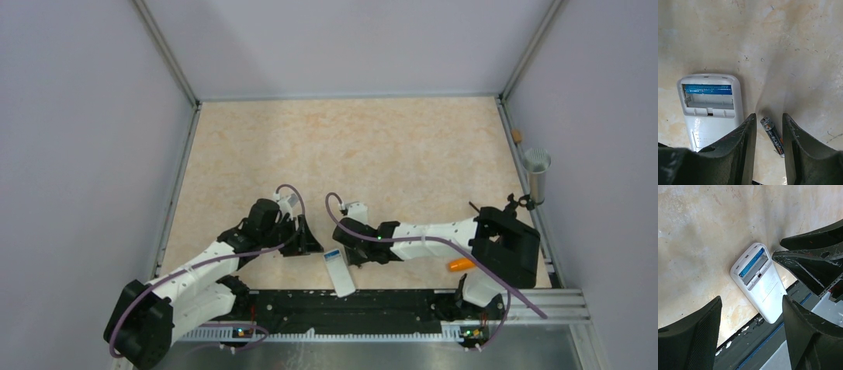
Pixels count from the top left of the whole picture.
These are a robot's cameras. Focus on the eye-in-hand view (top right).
Does the white rectangular remote control located at (709,130) sit on the left-hand side of the gripper in this picture?
Answer:
Yes.
How far the fingers are from the slim dark cylindrical battery located at (773,136)? Roughly is fine. Don't use digits.
Answer:
Two centimetres.
